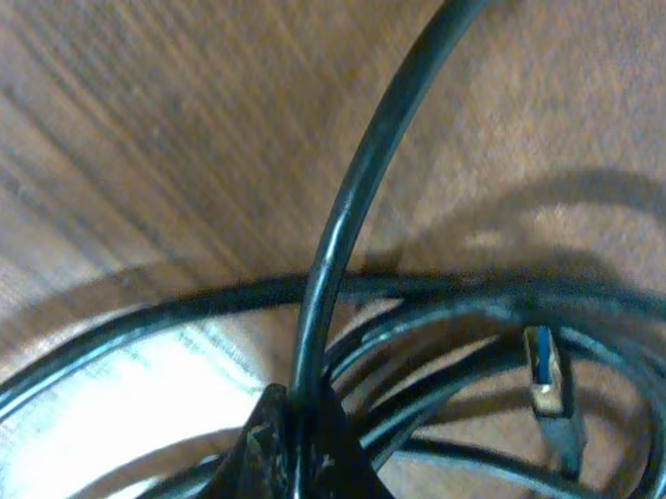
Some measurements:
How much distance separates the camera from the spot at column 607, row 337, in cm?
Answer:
11.8 centimeters
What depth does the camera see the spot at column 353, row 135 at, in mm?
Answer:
91 millimeters
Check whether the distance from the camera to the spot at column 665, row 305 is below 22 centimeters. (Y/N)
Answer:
Y
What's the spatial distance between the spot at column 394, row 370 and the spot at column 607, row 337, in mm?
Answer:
55 millimeters
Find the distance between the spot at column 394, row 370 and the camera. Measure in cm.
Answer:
11.3 centimeters
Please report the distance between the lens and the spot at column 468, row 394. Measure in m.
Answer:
0.124 meters
